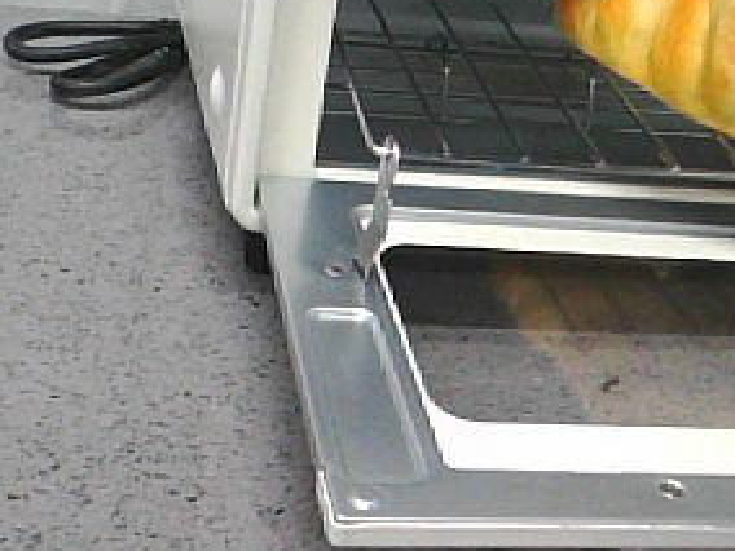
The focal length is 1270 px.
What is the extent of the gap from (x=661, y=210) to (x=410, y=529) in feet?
0.635

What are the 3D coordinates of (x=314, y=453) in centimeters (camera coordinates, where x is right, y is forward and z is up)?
(-1.2, 29.3, -4.2)

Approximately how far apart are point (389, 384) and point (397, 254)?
7.8 cm

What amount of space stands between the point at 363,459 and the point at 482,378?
0.358 ft

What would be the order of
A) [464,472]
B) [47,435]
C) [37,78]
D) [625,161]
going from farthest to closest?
[37,78]
[625,161]
[47,435]
[464,472]

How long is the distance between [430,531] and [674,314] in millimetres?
199

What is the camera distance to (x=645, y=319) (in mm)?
439

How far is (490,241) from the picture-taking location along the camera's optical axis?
0.395m

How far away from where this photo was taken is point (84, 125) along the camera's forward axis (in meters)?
0.524

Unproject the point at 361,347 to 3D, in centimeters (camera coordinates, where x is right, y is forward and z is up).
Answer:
(-0.2, 33.1, -1.9)

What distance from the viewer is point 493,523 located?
0.278m

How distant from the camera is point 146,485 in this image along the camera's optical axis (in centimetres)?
32.6

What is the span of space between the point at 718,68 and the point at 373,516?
188mm

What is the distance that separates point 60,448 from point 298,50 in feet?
0.451

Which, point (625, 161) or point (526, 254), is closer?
point (526, 254)

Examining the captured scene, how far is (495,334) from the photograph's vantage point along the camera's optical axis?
41.7 cm

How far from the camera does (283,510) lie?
32.6cm

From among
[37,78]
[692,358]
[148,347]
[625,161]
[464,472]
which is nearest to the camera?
[464,472]

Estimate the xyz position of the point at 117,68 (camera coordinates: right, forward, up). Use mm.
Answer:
(-111, 567, 92)

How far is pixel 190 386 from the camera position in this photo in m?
0.369

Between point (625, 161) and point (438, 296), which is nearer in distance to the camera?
point (438, 296)

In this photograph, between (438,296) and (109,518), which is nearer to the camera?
(109,518)

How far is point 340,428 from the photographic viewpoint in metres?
0.300
